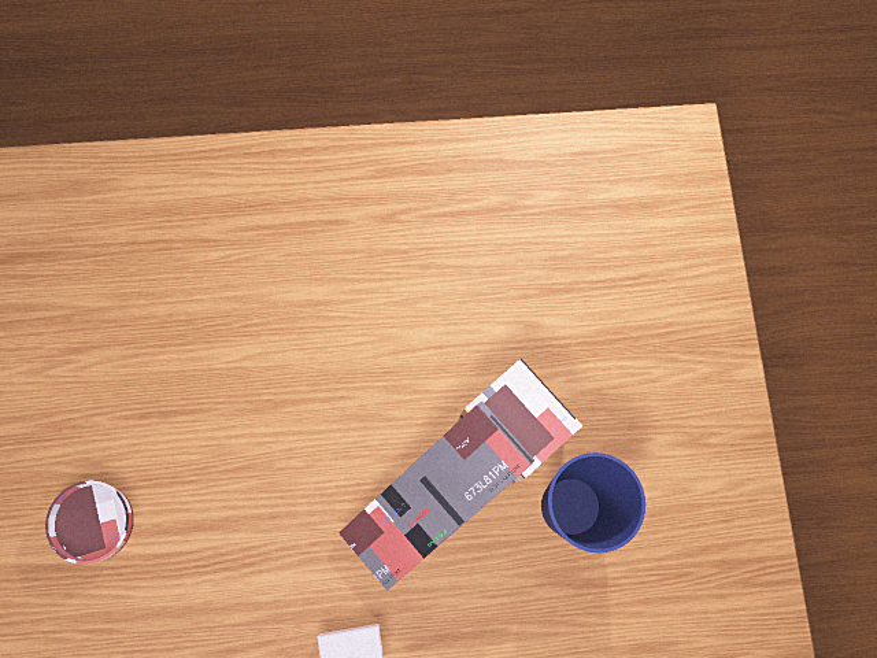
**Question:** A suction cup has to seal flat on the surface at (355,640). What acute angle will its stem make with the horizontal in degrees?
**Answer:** 90°.

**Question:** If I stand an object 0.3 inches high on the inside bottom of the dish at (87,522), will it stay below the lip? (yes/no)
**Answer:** Yes.

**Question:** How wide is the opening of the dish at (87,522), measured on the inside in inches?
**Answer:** 2.7 inches.

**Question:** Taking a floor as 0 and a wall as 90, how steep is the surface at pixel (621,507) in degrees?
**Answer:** 83°.

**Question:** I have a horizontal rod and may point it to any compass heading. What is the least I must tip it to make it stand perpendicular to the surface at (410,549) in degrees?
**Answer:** 60°.

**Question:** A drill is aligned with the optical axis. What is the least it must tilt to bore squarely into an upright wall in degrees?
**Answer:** 76°.

